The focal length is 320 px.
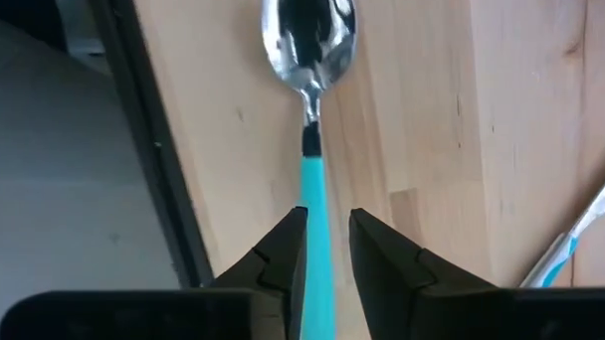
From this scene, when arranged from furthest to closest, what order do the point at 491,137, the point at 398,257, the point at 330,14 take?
the point at 491,137 > the point at 330,14 > the point at 398,257

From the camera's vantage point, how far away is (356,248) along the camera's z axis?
9.6 cm

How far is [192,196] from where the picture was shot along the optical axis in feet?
0.57

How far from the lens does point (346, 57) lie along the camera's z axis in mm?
140

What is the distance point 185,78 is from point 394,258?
0.430ft

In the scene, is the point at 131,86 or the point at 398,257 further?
the point at 131,86

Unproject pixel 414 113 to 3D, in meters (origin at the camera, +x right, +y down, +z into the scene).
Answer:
(0.053, -0.027, 0.154)

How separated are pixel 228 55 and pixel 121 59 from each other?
0.163 ft

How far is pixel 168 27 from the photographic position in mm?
150

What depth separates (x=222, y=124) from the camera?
0.16 metres

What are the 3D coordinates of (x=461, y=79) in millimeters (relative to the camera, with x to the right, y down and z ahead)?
(73, -42, 148)

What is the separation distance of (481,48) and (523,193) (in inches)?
2.94

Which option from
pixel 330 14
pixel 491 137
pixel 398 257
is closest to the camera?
pixel 398 257

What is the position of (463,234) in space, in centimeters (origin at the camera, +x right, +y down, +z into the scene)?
(8.4, 3.4, 16.8)

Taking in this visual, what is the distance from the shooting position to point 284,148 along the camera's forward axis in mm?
162

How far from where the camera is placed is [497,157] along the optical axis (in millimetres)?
157

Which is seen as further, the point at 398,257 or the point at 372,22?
the point at 372,22

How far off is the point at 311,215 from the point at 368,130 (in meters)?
0.05

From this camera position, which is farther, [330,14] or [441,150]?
[441,150]

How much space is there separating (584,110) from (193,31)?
185 mm

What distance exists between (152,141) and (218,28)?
6.5cm

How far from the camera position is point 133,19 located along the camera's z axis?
5.92 inches

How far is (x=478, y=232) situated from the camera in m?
0.17
